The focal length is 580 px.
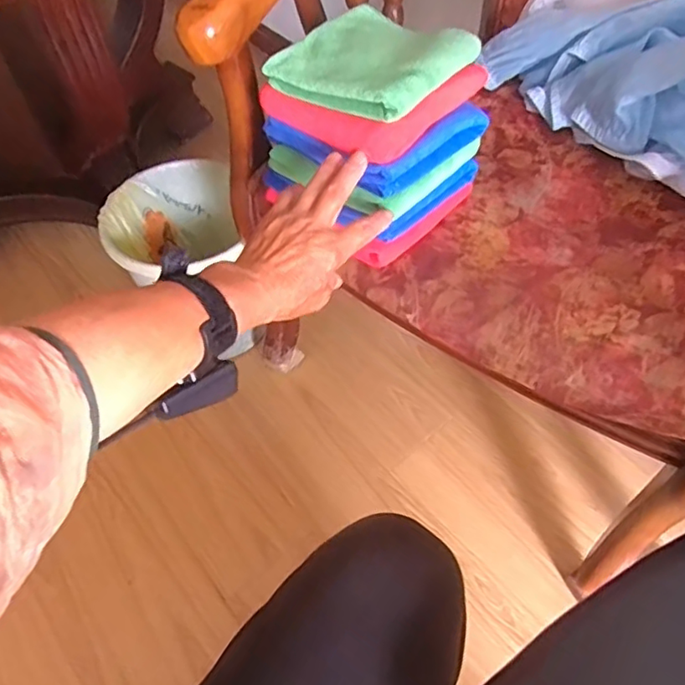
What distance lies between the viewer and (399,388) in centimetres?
105.5

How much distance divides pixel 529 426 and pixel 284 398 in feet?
1.387

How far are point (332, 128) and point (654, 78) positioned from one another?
13.40 inches

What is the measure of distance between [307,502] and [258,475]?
93 mm

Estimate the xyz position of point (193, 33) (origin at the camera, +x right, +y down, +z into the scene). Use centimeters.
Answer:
(-13.9, -28.9, 54.6)

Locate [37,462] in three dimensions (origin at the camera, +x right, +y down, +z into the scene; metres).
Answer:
(-0.141, 0.055, 0.269)

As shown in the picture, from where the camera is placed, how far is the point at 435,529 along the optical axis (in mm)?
894

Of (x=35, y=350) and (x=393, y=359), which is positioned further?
(x=393, y=359)

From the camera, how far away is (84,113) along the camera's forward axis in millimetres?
984

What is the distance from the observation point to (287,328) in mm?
982

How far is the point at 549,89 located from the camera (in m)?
0.726

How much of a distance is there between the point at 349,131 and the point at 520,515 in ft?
2.144

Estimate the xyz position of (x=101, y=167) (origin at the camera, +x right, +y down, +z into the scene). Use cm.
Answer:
(-52.6, -38.4, 127.9)

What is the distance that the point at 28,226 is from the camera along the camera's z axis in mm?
1298

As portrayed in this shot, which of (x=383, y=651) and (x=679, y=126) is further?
(x=679, y=126)

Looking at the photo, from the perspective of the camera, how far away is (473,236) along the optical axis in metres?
0.634

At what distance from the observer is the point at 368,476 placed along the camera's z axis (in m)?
0.936

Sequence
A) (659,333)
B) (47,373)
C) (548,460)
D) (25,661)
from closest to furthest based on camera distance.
(47,373) → (659,333) → (25,661) → (548,460)

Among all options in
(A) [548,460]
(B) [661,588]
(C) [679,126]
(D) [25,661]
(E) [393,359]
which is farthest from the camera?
(E) [393,359]

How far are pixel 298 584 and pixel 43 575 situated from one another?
575mm

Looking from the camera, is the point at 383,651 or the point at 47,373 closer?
the point at 47,373

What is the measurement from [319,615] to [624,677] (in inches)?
7.73

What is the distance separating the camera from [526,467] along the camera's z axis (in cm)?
95.5
